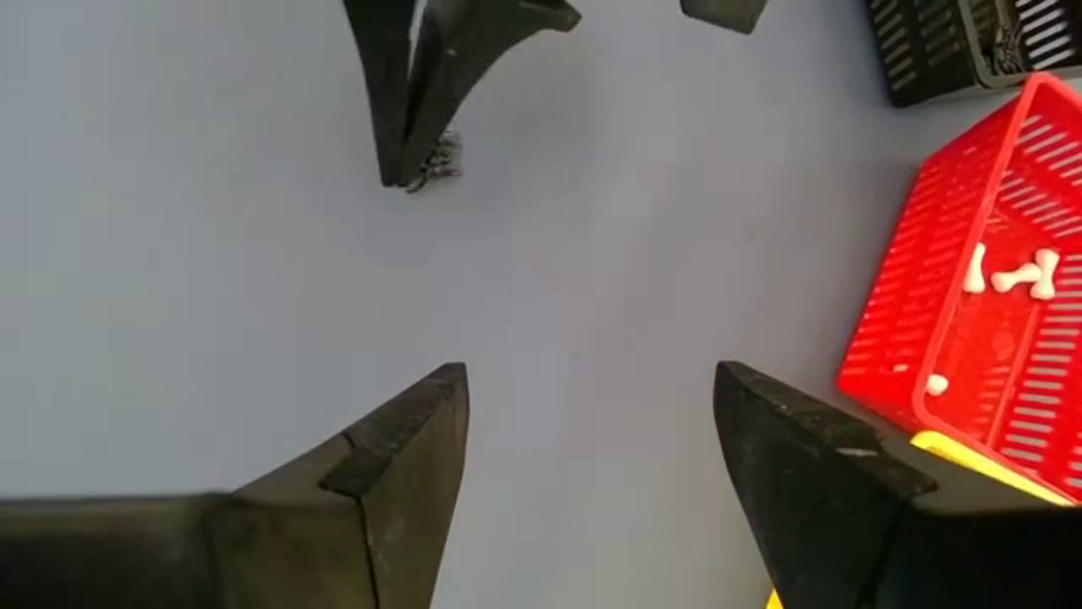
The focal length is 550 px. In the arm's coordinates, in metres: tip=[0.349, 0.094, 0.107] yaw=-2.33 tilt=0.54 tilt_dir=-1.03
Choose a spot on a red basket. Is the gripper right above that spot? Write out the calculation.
Red basket: at (971, 340)
Going straight down, the gripper lands at: (520, 394)
Gap right in the picture ~ 0.217 m
Gap up in the picture ~ 0.027 m
Picture right, in the arm's axes = (cos(yaw), sin(yaw)) = (cos(-2.33), sin(-2.33)) = (-0.688, -0.725)
Picture up, in the arm's axes = (-sin(yaw), cos(yaw)) = (0.725, -0.688)
Move = gap right * picture right + gap up * picture up = 0.217 * (-0.688, -0.725) + 0.027 * (0.725, -0.688) = (-0.130, -0.176) m
New position = tip + move = (0.349, 0.094) + (-0.130, -0.176) = (0.219, -0.082) m
Distance to move = sqrt((-0.130)**2 + (-0.176)**2) = 0.219 m
Lined up (within 0.02 m)? 0.219 >= 0.02, so no
